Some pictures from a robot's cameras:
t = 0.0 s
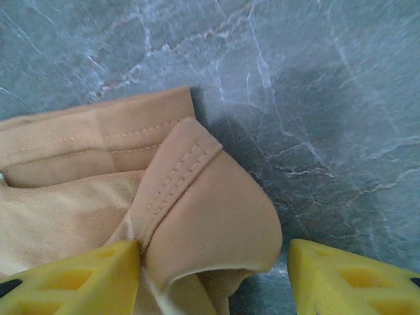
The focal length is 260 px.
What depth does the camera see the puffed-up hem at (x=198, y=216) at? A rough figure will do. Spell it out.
eight centimetres
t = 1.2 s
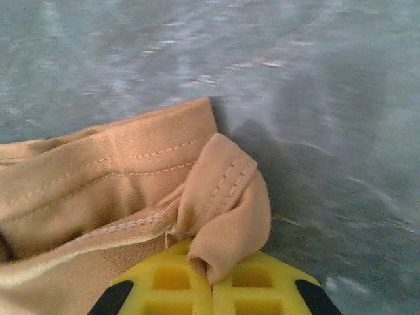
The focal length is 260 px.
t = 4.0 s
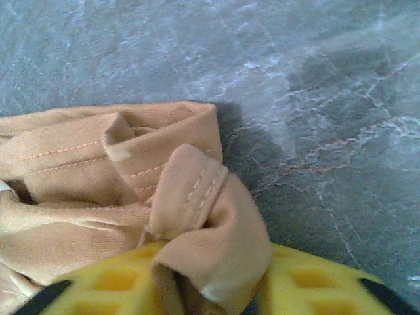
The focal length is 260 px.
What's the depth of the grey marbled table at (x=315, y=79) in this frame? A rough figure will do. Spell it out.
seven centimetres
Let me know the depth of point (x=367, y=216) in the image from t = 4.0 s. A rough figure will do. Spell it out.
seven centimetres
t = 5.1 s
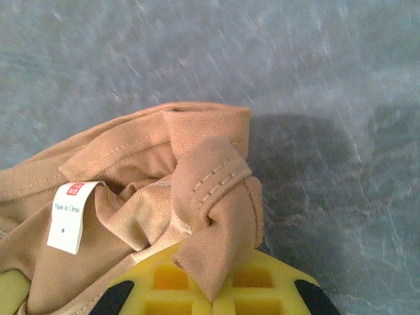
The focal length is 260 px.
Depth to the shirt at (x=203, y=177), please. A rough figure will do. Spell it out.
eight centimetres
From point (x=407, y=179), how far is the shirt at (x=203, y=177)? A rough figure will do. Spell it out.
ten centimetres
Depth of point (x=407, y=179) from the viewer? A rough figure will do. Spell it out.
twelve centimetres
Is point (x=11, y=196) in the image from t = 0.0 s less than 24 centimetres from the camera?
yep
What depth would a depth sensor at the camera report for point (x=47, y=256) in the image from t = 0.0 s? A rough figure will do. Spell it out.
twelve centimetres
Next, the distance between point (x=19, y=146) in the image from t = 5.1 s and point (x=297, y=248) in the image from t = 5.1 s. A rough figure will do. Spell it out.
forty-one centimetres
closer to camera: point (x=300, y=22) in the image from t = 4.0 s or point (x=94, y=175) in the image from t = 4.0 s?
point (x=300, y=22) in the image from t = 4.0 s
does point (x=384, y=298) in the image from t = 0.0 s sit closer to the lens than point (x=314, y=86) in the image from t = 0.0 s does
yep
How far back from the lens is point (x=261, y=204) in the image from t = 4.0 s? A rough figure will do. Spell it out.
nine centimetres
